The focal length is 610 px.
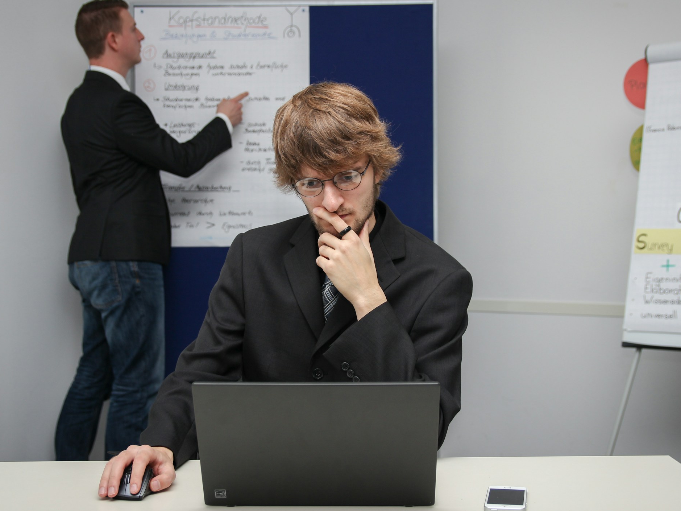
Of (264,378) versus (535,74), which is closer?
(264,378)

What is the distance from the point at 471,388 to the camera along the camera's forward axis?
2946mm

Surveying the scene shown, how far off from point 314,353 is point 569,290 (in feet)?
6.35

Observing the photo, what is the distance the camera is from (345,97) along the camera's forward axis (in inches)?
51.8

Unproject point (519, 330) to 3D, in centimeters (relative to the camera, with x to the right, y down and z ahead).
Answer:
(85, 36, 290)

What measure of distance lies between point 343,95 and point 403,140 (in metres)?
1.30

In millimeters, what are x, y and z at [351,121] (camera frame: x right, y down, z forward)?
(22, -282, 1277)

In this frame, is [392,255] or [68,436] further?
[68,436]

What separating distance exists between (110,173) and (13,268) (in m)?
0.52

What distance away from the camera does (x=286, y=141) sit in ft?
4.24

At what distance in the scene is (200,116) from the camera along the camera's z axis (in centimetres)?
265

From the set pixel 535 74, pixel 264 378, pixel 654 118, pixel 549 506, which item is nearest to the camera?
pixel 549 506

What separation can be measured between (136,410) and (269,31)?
1.68 metres

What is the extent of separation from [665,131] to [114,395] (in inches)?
91.1

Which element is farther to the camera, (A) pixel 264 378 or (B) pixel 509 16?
(B) pixel 509 16

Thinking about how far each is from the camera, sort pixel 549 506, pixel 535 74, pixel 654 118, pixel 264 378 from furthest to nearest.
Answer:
1. pixel 535 74
2. pixel 654 118
3. pixel 264 378
4. pixel 549 506

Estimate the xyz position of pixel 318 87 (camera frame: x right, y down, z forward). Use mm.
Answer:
(-50, -374, 1349)

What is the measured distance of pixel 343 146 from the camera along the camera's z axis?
1.25m

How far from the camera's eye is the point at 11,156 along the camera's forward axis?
2307 mm

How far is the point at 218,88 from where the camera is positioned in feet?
8.68

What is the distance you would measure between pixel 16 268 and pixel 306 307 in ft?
5.13

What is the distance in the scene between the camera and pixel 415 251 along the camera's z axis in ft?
4.53

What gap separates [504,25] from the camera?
283 centimetres
